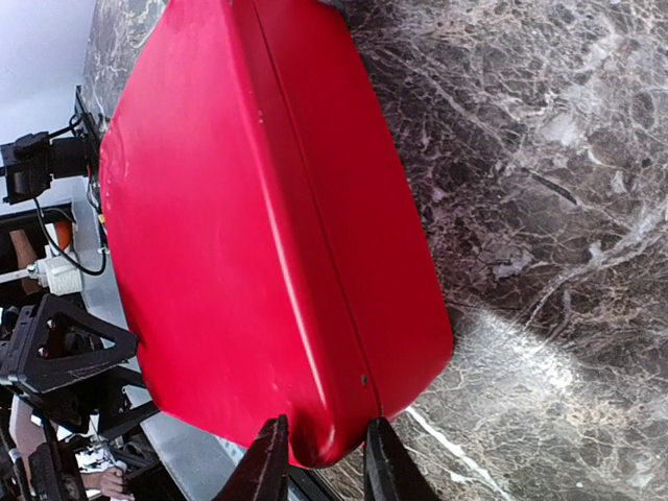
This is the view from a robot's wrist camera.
Need the closer of point (361, 167) and point (194, 323) to the camera. Answer: Point (361, 167).
Could you check if point (491, 405) is closer to the camera than 7 centimeters? Return a boolean. Answer: False
How far is it from point (263, 206) over to point (164, 87)? A rough figure will do. Answer: About 8 centimeters.
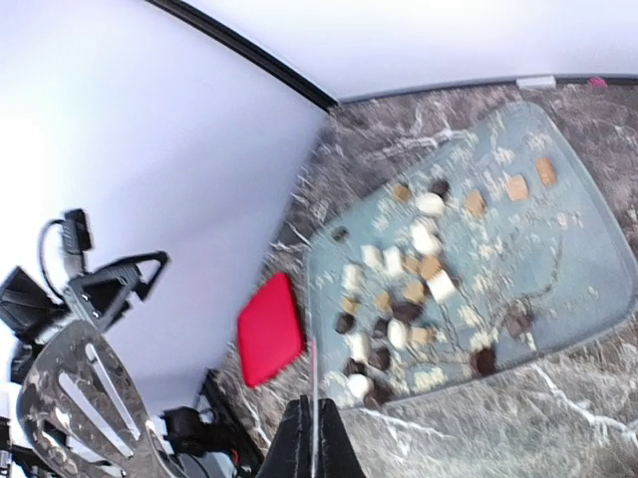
Need the closer of point (442, 432) and point (171, 44) to the camera. Answer: Point (442, 432).
Could you check if point (220, 163) is closer to the camera than 30 centimeters? Return a boolean. Answer: False
How far is it from point (398, 248) over to point (179, 48)? A rough figure will do. Answer: About 59 centimeters.
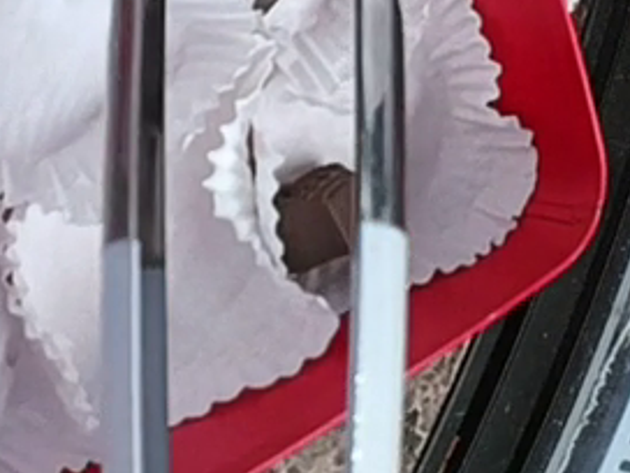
Could you check if point (330, 270) is closer to the camera than 7 centimeters? Return a boolean. Answer: False
How far is it from point (540, 12) over to point (475, 142)? A rough figure will do. Answer: About 4 centimeters.
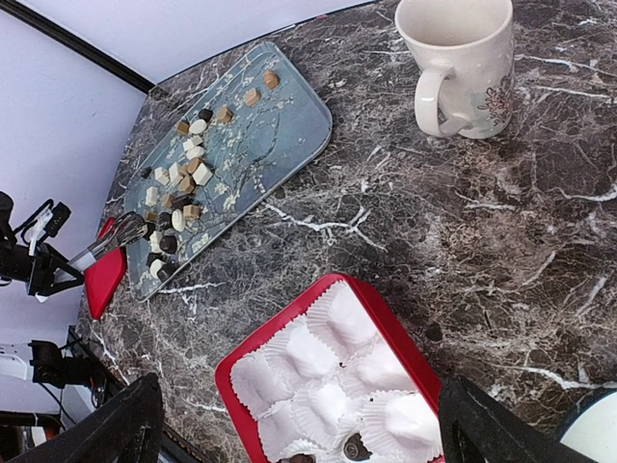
Could you check if point (122, 237) is closer to the camera than 30 centimeters? Return a boolean. Answer: False
How far is it from point (122, 237) over to point (186, 293)? A rough figure will do. Answer: About 16 centimeters.
